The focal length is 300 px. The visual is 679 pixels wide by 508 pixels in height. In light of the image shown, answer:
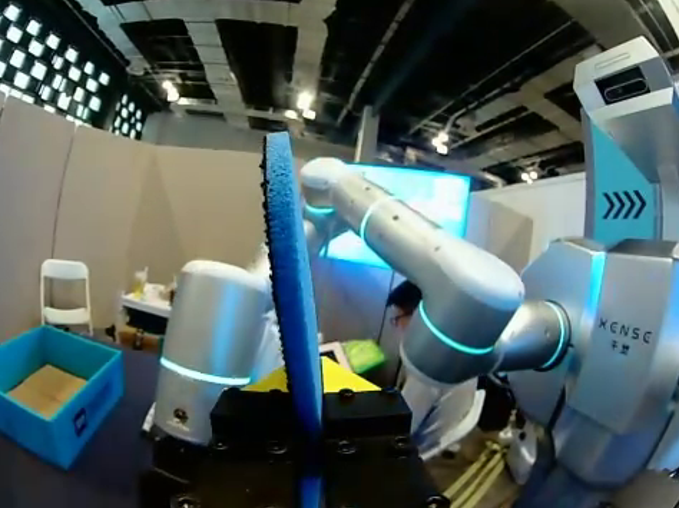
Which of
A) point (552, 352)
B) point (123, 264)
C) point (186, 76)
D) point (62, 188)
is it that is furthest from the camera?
point (186, 76)

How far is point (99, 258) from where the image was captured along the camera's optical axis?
2.03 metres

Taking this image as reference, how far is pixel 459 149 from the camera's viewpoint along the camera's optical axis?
754.2cm

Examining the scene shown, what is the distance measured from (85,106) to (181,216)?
6.07m

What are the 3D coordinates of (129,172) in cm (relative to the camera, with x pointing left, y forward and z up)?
(185.7, 215.7, 72.2)

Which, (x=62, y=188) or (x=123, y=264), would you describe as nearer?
(x=62, y=188)

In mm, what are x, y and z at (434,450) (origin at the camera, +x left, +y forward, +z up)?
(-370, 921, -731)

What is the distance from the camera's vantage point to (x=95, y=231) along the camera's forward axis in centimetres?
194.9

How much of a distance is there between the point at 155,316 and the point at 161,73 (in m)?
7.47

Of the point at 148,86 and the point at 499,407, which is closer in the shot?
the point at 499,407

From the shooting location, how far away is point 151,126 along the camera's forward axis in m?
7.12

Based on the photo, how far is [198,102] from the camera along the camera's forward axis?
7.07 m

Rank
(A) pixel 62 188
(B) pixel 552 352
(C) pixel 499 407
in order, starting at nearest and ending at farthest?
(B) pixel 552 352, (A) pixel 62 188, (C) pixel 499 407

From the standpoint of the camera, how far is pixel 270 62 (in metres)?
5.51

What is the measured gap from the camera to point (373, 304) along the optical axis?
2.26 m

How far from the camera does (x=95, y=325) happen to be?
2.06 meters

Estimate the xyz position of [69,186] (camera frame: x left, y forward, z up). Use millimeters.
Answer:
(2115, 1636, 517)

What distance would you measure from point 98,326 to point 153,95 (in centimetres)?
766.9

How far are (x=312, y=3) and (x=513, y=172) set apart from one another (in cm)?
705.5

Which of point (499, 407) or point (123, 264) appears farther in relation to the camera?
point (123, 264)

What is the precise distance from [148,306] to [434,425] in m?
1.69

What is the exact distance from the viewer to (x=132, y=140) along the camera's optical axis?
2.10 meters

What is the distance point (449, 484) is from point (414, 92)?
6.90 meters
